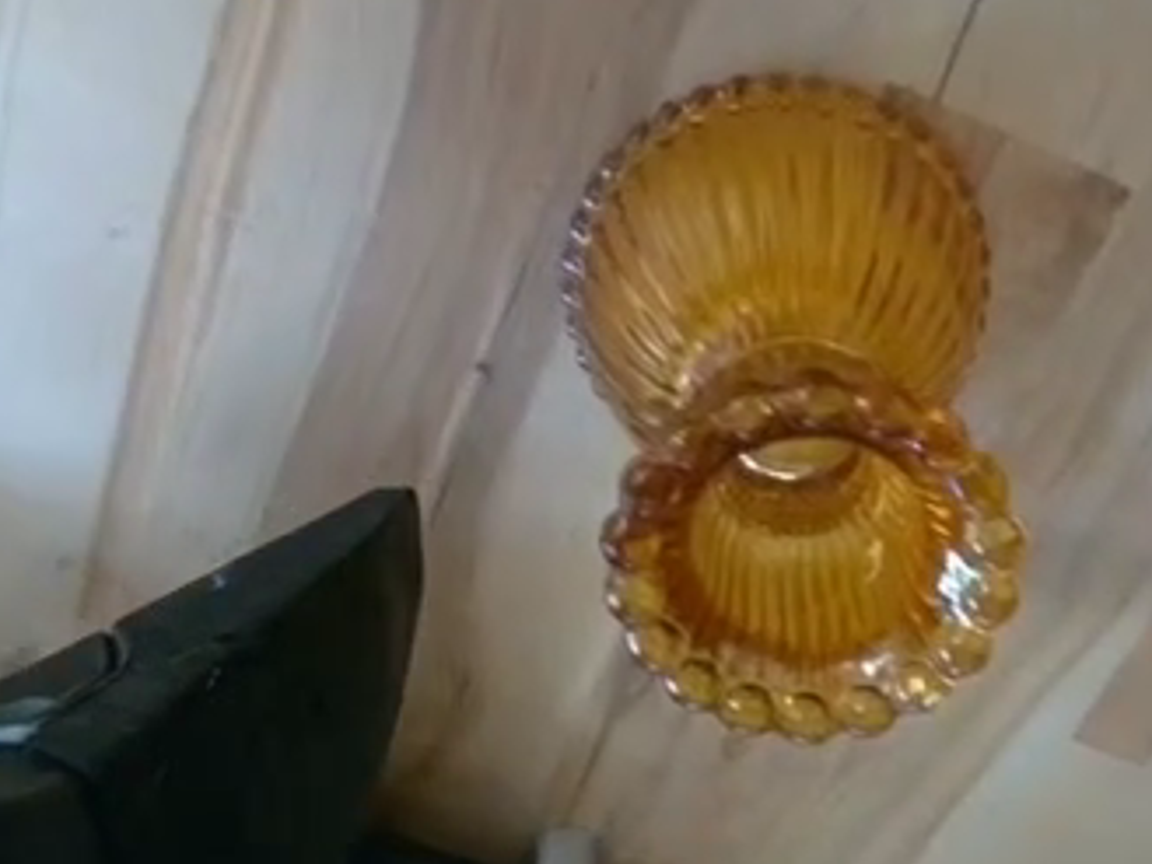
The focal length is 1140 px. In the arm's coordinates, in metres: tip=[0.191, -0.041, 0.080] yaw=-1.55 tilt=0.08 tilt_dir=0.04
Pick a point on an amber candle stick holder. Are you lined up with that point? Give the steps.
Amber candle stick holder: pixel (779, 229)
Spot straight below the gripper: (792, 541)
Error right in the picture ≈ 0.001 m
Error up in the picture ≈ 0.025 m
Picture right, in the arm's axes = (cos(yaw), sin(yaw)) = (cos(-1.55), sin(-1.55)) = (0.021, -1.000)
Picture up, in the arm's axes = (-sin(yaw), cos(yaw)) = (1.000, 0.021)
Move = error right × picture right + error up × picture up = 0.001 × (0.021, -1.000) + 0.025 × (1.000, 0.021) = (0.025, 0.000) m
Goal = tip + move = (0.191, -0.041) + (0.025, 0.000) = (0.216, -0.041) m
Distance to move = √(0.025² + 0.000²) = 0.025 m
Lined up (within 0.02 m)? 0.025 ≥ 0.02, so no
